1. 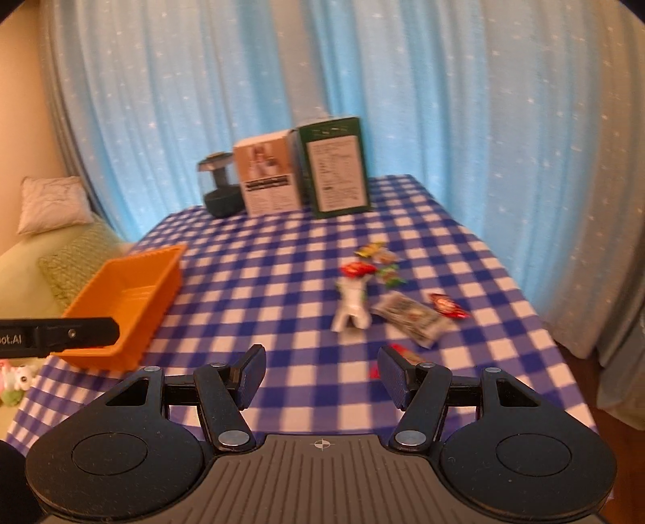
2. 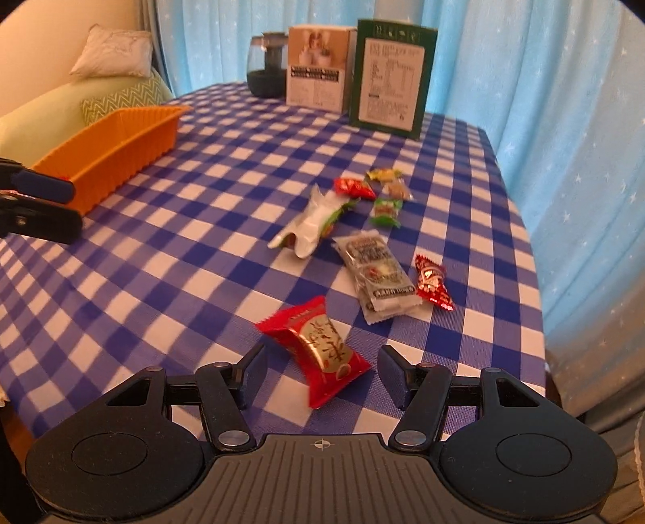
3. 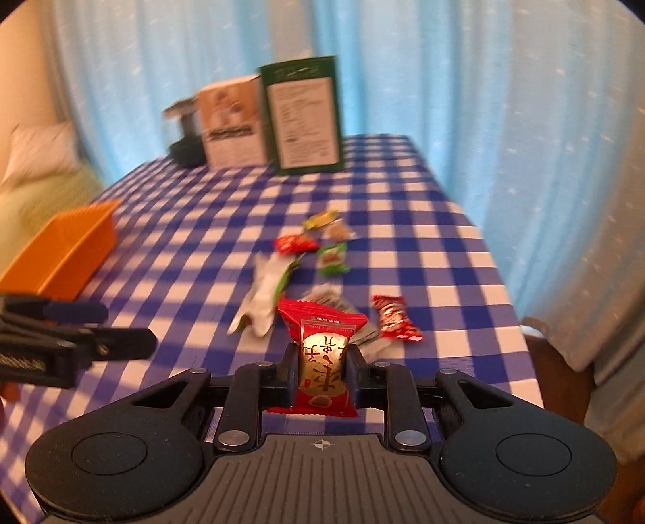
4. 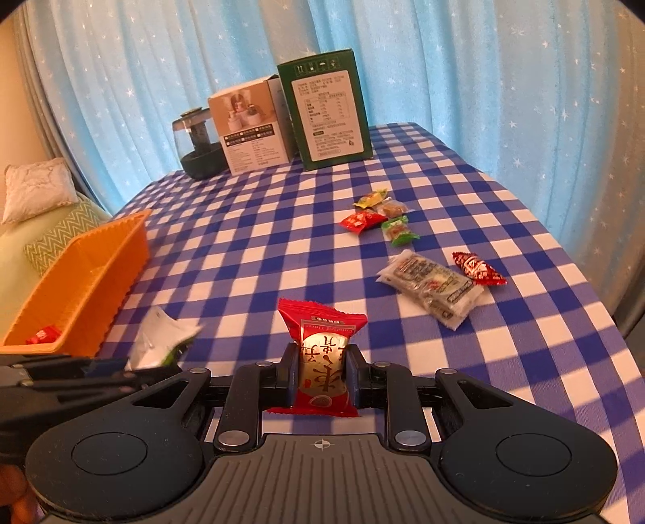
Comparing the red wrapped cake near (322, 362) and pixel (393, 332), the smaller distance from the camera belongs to the red wrapped cake near (322, 362).
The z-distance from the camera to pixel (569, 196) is 68.4 centimetres.
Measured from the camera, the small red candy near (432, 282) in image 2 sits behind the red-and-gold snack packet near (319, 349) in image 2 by 5.6 centimetres.
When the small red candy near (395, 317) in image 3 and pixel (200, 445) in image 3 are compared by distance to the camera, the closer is pixel (200, 445) in image 3.
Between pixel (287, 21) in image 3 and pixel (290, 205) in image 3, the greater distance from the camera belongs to pixel (287, 21) in image 3.
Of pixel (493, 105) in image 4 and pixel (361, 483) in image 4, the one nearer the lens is pixel (361, 483) in image 4.
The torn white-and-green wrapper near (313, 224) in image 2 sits 26.3 centimetres from the camera.
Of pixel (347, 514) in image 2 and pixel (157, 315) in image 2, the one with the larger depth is pixel (157, 315) in image 2.
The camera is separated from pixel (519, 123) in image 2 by 56.6 centimetres.
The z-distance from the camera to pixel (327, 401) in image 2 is 18.1 centimetres.
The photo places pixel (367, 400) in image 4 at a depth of 9.1 centimetres.
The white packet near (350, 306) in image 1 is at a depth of 36.2 centimetres.
